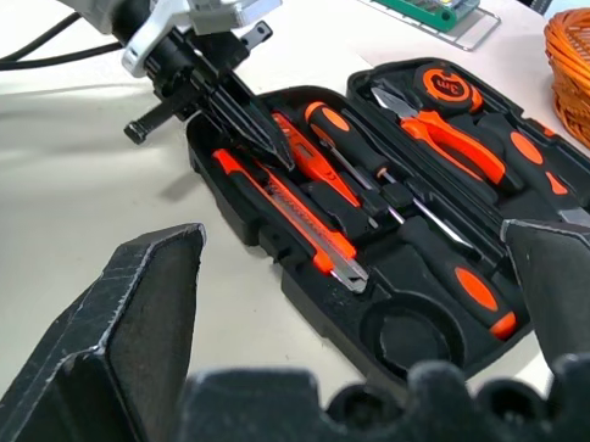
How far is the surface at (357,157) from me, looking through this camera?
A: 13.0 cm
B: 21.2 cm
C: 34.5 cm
C
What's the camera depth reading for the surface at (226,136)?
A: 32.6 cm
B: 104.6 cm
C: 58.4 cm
A
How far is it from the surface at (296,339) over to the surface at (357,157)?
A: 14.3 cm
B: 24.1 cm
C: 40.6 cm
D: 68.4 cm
A
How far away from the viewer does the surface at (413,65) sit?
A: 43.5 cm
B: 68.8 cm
A
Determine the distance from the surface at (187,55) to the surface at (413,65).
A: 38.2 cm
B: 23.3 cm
B
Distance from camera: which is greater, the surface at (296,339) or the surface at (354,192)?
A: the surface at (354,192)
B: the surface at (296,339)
A
